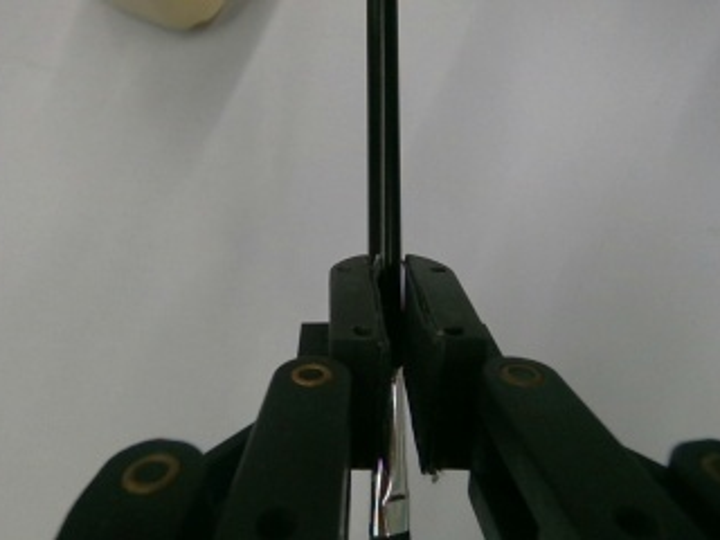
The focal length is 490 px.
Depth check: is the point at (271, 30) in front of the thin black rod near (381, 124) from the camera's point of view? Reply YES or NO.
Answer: NO
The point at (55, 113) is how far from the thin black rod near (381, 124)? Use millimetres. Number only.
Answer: 206
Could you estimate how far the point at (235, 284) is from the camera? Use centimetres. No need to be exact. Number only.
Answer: 21
